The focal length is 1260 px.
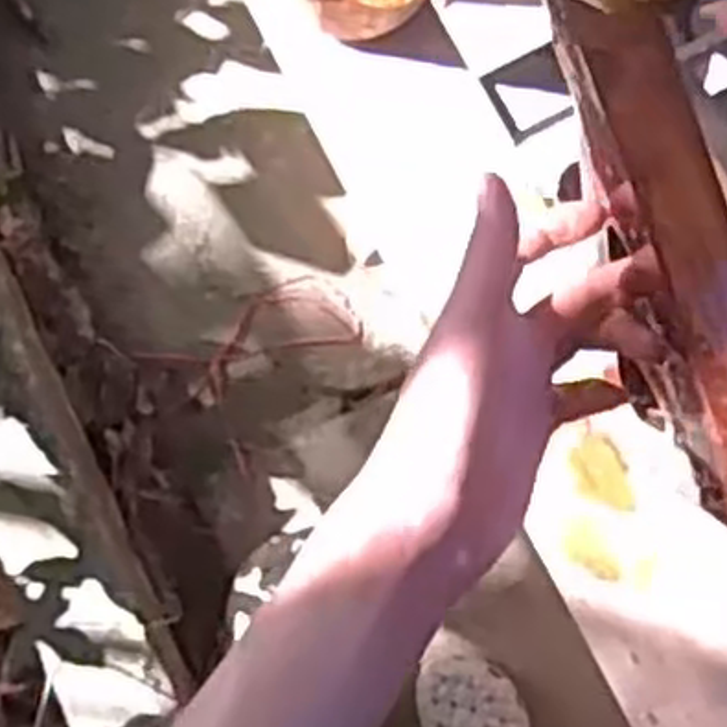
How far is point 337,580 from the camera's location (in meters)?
0.445

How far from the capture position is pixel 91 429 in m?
1.590

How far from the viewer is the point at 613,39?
0.464 metres

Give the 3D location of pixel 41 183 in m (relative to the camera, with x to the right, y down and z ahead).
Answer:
(-0.411, -0.234, 1.655)

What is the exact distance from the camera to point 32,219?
1644 mm

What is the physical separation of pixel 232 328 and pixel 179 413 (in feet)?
0.411

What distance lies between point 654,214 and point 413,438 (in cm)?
12.8

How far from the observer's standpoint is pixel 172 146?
166.8 centimetres

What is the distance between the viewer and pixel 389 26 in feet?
2.709

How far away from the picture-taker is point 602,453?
798 millimetres

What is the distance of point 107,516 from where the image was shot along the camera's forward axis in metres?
1.505

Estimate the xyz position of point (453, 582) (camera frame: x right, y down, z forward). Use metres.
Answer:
(0.034, 0.080, 0.468)

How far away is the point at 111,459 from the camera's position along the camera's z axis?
5.240 ft

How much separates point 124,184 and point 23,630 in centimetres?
57.0

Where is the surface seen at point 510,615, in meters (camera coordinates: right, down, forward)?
(0.176, 0.296, 1.496)
